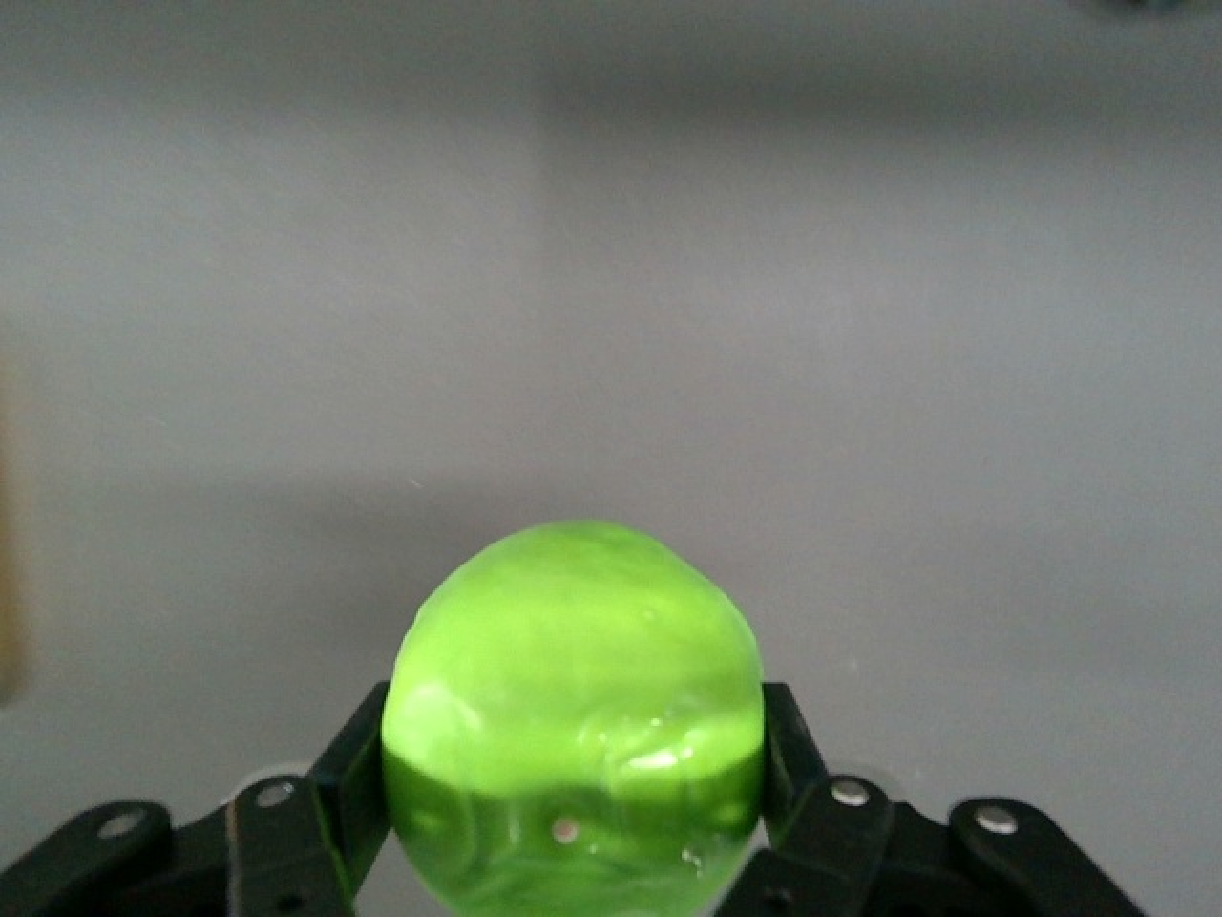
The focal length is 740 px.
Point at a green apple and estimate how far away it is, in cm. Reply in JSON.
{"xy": [575, 715], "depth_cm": 11.6}
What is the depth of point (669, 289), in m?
0.427
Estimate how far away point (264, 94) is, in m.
0.417
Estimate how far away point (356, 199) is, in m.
0.425
